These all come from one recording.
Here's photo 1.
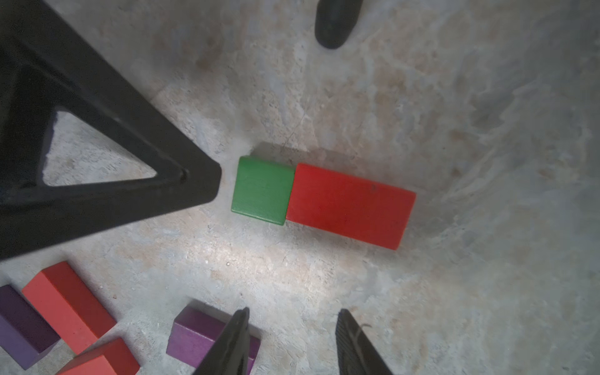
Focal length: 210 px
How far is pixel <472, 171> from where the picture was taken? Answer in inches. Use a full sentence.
From the lens, pixel <472, 171> is about 4.4 inches away.
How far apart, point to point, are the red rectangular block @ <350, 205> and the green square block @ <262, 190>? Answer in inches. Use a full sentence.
The segment joining the red rectangular block @ <350, 205> and the green square block @ <262, 190> has a length of 1.9 inches.
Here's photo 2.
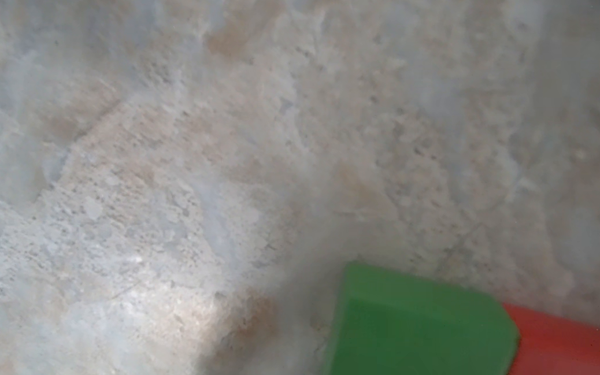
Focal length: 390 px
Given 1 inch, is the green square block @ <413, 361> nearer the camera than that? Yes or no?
No.
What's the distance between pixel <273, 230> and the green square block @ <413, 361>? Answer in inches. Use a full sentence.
The actual distance between pixel <273, 230> and the green square block @ <413, 361> is close to 1.5 inches.
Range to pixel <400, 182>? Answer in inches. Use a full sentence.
The range from the camera to pixel <400, 182> is 3.3 inches.
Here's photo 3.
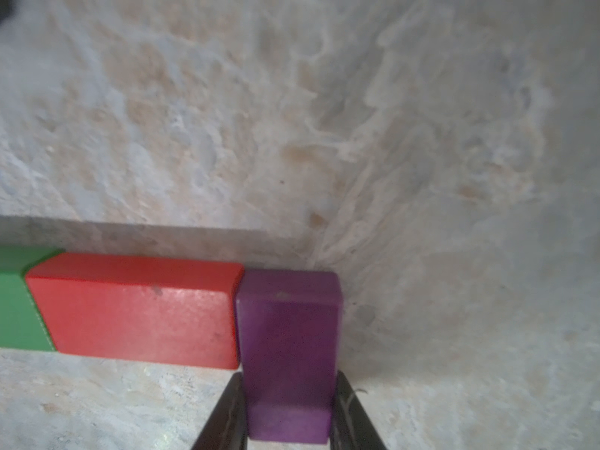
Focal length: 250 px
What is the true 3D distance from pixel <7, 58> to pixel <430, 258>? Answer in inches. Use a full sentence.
The Euclidean distance from pixel <7, 58> to pixel <430, 258> measures 5.0 inches.
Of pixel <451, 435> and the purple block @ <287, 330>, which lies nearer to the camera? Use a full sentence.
The nearer to the camera, of pixel <451, 435> and the purple block @ <287, 330>, is the purple block @ <287, 330>.
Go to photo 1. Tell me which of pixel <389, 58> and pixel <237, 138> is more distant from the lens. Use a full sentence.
Between pixel <389, 58> and pixel <237, 138>, the one lying at greater depth is pixel <237, 138>.
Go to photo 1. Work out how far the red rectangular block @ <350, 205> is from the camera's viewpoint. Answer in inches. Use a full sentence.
The z-distance from the camera to the red rectangular block @ <350, 205> is 4.3 inches.
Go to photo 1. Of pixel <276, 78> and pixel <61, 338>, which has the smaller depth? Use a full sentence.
Between pixel <276, 78> and pixel <61, 338>, the one more in the foreground is pixel <276, 78>.
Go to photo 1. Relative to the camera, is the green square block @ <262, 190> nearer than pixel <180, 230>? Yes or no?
Yes.
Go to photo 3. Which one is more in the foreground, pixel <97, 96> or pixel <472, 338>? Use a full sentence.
Between pixel <97, 96> and pixel <472, 338>, the lens is nearest to pixel <97, 96>.
